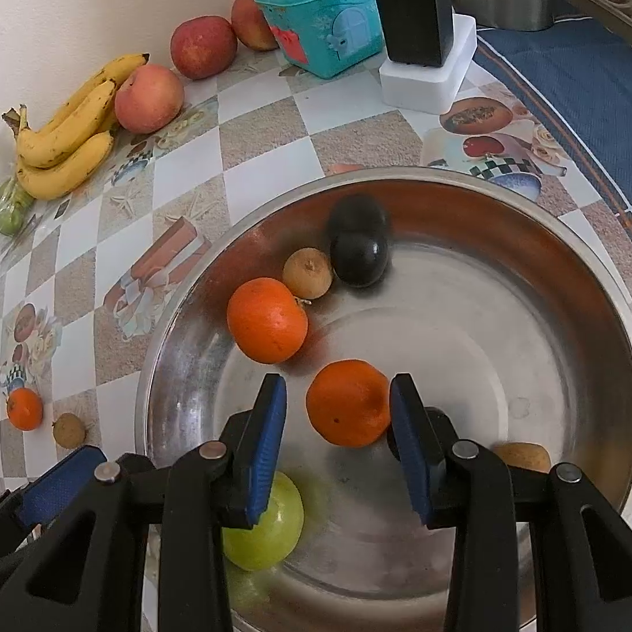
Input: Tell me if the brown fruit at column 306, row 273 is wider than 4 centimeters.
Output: no
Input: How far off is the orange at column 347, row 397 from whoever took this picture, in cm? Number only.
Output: 13.0
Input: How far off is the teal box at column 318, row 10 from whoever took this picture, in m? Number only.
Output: 0.192
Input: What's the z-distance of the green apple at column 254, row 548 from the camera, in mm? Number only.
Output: 116
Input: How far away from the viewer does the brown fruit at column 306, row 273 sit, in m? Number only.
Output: 0.166
